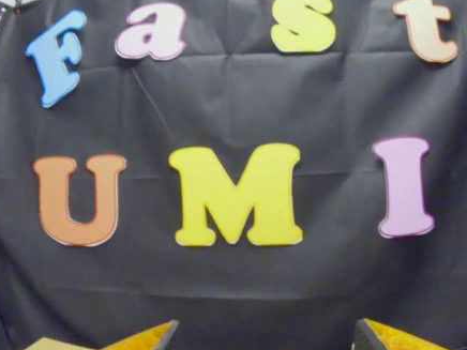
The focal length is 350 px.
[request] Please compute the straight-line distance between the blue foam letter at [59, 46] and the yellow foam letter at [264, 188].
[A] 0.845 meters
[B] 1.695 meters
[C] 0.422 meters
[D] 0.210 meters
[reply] A
